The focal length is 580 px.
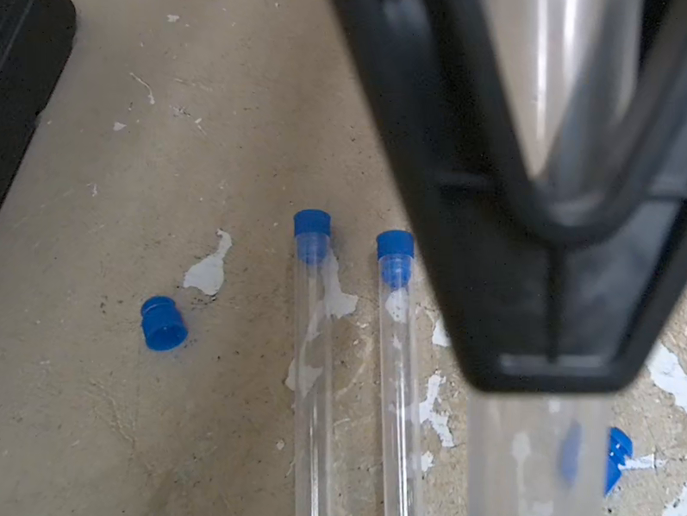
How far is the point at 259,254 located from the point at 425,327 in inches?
3.58

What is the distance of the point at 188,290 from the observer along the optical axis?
307 millimetres

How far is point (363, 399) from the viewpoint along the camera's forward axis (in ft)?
0.821

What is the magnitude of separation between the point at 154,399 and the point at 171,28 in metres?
0.206

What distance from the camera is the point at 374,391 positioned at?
0.250 m

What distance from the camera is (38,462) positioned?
0.304m

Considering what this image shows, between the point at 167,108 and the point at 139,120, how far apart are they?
1.7cm

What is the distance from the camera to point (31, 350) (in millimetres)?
330

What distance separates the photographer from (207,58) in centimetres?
36.3

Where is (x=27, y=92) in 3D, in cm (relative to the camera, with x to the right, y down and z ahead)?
(-16.2, -8.5, 38.0)

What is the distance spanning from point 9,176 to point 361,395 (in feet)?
0.778

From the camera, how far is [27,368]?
32.7 centimetres

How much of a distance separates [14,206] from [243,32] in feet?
0.485

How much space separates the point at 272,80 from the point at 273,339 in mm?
137

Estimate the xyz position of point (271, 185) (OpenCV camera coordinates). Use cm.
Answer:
(-3.1, -3.3, 31.1)

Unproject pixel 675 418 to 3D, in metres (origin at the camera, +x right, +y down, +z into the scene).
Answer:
(0.123, 0.057, 0.194)

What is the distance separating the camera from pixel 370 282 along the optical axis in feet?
0.882

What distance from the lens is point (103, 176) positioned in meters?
0.357
